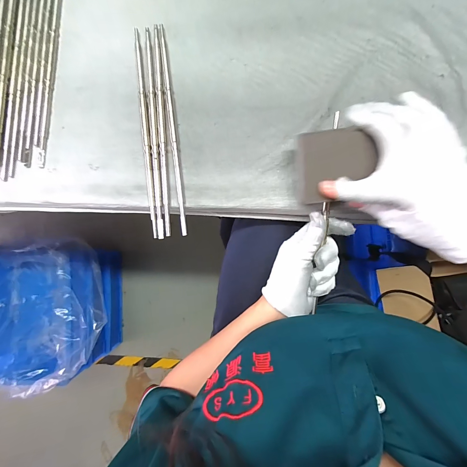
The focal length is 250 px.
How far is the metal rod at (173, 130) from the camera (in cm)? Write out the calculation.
Opposite edges: (160, 25), (184, 236)
Real size ≈ 25.7 cm
Apparent size = √((184 - 160)² + (236 - 25)²) = 212 px
Depth = focal length × real size / apparent size = 250 × 25.7 / 212 = 30.3 cm
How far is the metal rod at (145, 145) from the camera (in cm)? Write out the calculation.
Opposite edges: (137, 28), (154, 238)
Real size ≈ 25.5 cm
Apparent size = √((154 - 137)² + (238 - 28)²) = 211 px
Depth = focal length × real size / apparent size = 250 × 25.5 / 211 = 30.2 cm
